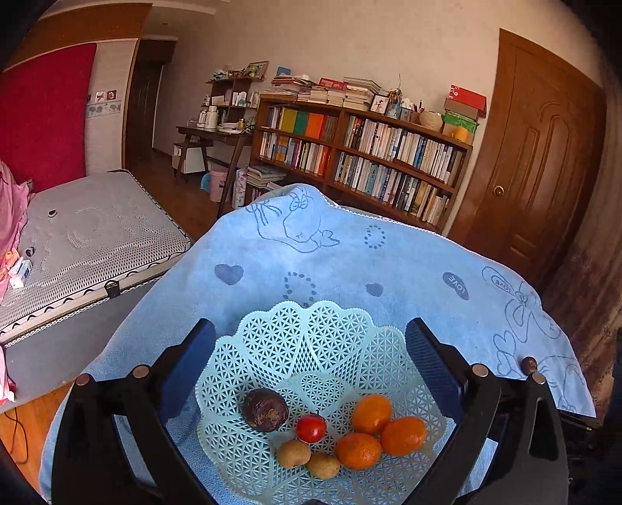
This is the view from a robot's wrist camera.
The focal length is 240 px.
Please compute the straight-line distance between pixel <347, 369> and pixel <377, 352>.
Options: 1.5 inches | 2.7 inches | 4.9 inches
1.5 inches
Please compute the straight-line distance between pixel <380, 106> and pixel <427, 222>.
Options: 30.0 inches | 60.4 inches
30.0 inches
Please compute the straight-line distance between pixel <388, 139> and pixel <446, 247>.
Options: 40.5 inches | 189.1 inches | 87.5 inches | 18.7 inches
40.5 inches
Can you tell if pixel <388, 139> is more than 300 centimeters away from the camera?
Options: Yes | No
No
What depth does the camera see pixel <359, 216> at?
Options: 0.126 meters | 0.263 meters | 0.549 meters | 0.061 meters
0.549 meters
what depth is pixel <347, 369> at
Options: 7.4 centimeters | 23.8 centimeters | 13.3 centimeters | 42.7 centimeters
23.8 centimeters
